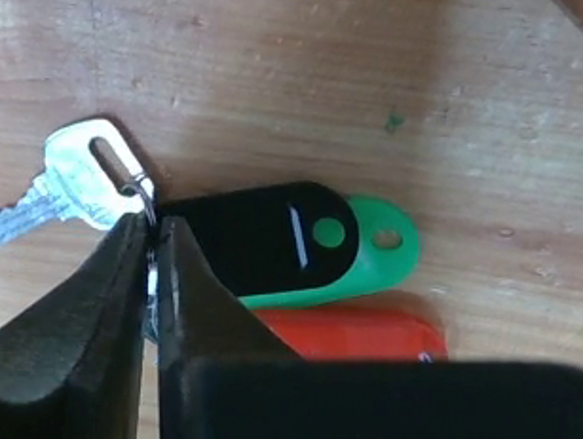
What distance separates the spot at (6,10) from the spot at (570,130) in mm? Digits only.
109
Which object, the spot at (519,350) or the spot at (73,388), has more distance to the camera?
spot at (519,350)
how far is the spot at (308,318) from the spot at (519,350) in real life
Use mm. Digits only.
45
